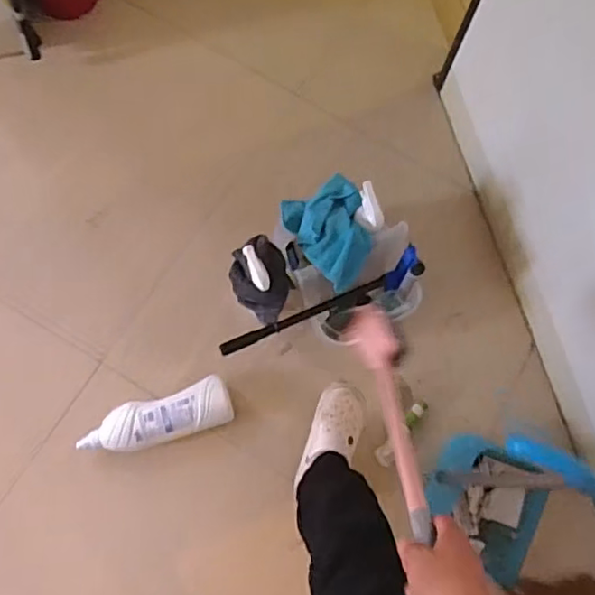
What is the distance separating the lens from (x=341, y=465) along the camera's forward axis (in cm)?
112.0

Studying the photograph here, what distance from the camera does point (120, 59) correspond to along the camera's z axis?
4.922 feet

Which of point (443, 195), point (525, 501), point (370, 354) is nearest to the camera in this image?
point (370, 354)

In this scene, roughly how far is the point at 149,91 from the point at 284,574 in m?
1.173

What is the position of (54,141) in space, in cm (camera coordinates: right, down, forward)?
(-61.7, -39.8, 151.5)

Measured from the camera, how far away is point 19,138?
1.510 meters

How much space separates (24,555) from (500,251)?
1.205 m

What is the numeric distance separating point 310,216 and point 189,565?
73.9cm

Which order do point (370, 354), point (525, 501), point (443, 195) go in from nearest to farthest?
point (370, 354) → point (525, 501) → point (443, 195)

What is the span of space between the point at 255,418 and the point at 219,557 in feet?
0.914

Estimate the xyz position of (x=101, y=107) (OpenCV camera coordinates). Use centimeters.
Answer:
(-49.9, -48.5, 151.2)

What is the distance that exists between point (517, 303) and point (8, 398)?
1.202m

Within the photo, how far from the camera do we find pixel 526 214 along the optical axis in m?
1.234

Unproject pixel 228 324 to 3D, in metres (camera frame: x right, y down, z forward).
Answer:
(-0.157, 0.061, 1.369)

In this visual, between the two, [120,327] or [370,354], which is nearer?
[370,354]

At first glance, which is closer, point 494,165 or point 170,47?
point 494,165

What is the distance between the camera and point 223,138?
150.8 cm

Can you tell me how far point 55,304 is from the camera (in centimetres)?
144.4

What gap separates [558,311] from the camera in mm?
1197

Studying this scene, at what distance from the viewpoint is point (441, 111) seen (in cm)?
156.4

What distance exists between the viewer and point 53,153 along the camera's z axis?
4.960 ft

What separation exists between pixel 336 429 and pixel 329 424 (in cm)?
1.7
